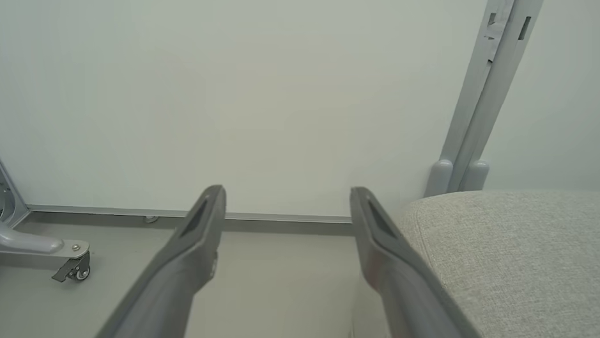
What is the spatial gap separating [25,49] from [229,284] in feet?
1.884

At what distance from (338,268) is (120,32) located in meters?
0.608

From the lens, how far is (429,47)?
0.516 m

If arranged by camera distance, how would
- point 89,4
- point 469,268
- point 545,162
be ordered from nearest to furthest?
point 469,268, point 89,4, point 545,162

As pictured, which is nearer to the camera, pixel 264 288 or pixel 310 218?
pixel 264 288

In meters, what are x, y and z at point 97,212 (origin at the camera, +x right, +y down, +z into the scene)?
(-0.479, 0.104, 0.704)

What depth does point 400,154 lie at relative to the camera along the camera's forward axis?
0.620 m

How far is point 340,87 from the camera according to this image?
54.9cm

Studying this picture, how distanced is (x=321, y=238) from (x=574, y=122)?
534 millimetres

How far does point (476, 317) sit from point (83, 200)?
2.523ft

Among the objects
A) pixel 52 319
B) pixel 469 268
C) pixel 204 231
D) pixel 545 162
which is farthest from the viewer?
pixel 545 162

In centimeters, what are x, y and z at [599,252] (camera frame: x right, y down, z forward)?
(25.1, 7.0, 26.9)

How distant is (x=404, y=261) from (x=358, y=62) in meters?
0.496

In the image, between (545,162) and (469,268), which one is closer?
(469,268)

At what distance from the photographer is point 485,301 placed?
0.250 metres

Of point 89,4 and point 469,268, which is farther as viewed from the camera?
point 89,4

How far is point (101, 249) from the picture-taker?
27.21 inches

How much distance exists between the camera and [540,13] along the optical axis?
0.488m

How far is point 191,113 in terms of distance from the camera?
0.572 meters

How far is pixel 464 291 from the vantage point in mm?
264

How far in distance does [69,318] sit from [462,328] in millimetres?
722

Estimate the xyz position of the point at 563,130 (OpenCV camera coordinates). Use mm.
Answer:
(476, -70, 587)

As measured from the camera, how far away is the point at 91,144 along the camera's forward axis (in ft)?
1.980
